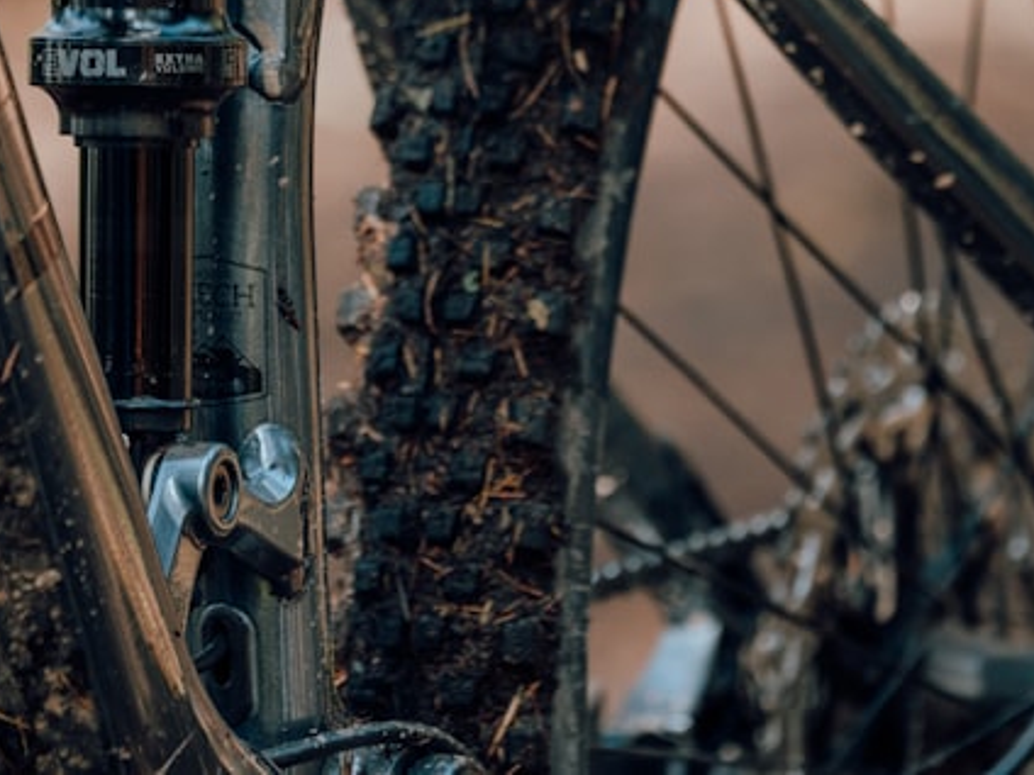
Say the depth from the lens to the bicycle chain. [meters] 1.20 m
